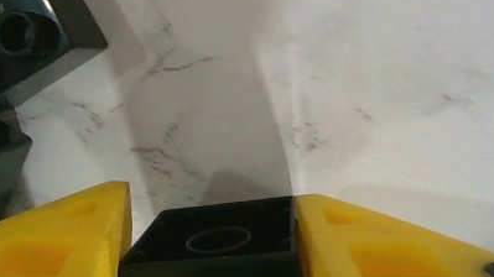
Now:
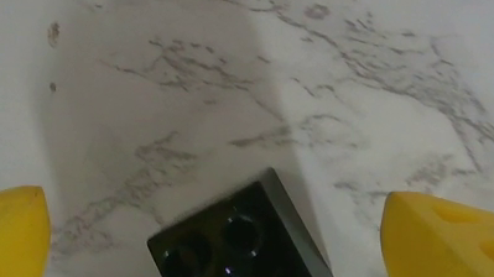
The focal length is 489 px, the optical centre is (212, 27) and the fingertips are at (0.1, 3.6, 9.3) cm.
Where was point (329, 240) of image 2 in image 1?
[105, 7]
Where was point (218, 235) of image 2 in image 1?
out of view
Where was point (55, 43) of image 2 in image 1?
out of view
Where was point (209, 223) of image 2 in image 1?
out of view
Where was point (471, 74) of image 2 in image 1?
out of view
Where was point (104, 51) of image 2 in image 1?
out of view
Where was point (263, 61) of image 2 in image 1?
out of view
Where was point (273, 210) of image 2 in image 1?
out of view
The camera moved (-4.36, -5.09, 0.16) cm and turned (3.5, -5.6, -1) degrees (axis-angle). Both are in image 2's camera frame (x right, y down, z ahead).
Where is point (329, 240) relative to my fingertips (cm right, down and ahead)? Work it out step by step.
Match in image 1: (105, 7)
Lens distortion: small
Corrected for the turn = (105, 7) rotated by (-3.5, 5.6, 1) degrees = (154, 36)
Shift in y = 36 - 240 = -204 px
Pixels from centre = 36 - 27 = 9 px
Depth = (focal length × move down - pixels from centre × move ahead) / shift = (489 × (-5.09) - 9 × 0.16) / (-204) = (-2489.01 - 1.44) / (-204) = -2490.45 / (-204) = 12.2 cm
Right of the camera = (x - centre x) × depth / focal length = (329 - 212) × 12.2 / 489 = 2.9 cm
Down from the camera = (y - centre y) × depth / focal length = (240 - 27) × 12.2 / 489 = 5.3 cm
From the fingertips = (right, down, depth) - fingertips = (2.9, 5.3, 12.2) - (0.1, 3.6, 9.3) = (2.8, 1.7, 2.9) cm
Would closing now pinch that exact spot? no
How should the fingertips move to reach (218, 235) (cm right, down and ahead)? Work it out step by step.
Match in image 1: out of view, so can't triangulate
Depth ≈ 10.7 cm
Right of the camera = (x - centre x) × depth / focal length = (218 - 212) × 10.7 / 489 = 0.1 cm
Down from the camera = (y - centre y) × depth / focal length = (235 - 27) × 10.7 / 489 = 4.6 cm
From the fingertips = (right, down, depth) - fingertips = (0.1, 4.6, 10.7) - (0.1, 3.6, 9.3) = (0.0, 1.0, 1.4) cm
Would closing now pinch that exact spot? maybe
